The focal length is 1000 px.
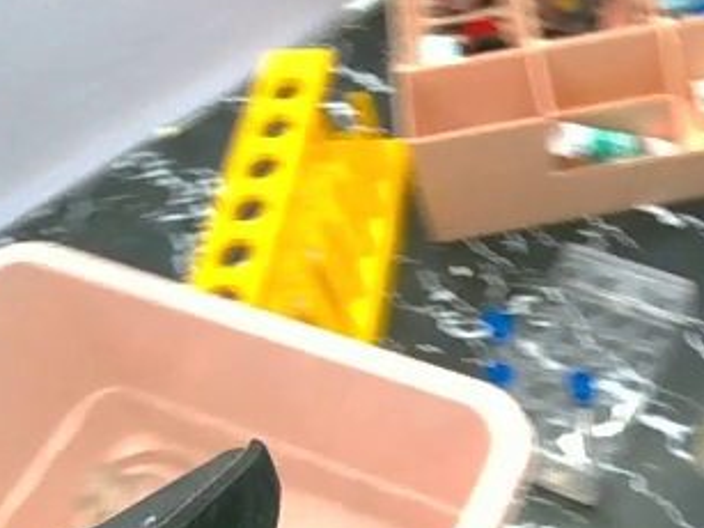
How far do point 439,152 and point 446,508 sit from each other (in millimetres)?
211

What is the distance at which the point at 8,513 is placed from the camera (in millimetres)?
533

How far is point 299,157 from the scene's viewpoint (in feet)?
1.910

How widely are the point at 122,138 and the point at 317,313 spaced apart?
0.924 feet

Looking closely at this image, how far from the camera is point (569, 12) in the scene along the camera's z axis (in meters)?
0.682

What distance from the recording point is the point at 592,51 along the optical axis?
1.932 ft

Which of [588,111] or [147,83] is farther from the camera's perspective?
[147,83]

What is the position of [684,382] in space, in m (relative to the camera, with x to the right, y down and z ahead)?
(0.184, 0.065, 0.526)

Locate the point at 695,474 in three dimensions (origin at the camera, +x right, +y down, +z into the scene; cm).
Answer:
(18.0, 10.9, 49.1)

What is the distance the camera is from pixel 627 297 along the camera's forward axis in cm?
56.9

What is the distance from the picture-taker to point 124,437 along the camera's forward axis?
0.579 m

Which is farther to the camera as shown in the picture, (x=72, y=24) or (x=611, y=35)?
(x=72, y=24)

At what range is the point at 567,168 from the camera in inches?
23.16

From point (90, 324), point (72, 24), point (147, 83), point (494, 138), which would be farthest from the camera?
point (147, 83)

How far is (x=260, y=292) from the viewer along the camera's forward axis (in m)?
0.525

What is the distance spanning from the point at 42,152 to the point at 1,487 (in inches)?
11.83

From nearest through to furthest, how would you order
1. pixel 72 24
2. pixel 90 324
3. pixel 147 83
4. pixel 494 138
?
pixel 90 324, pixel 494 138, pixel 72 24, pixel 147 83

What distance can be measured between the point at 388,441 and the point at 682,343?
0.197m

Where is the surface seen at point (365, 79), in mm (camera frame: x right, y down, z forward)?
(14, -135, 754)

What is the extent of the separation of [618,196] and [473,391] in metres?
0.264

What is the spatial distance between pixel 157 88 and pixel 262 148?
0.706 ft

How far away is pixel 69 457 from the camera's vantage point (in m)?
0.559

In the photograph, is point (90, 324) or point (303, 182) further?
point (303, 182)
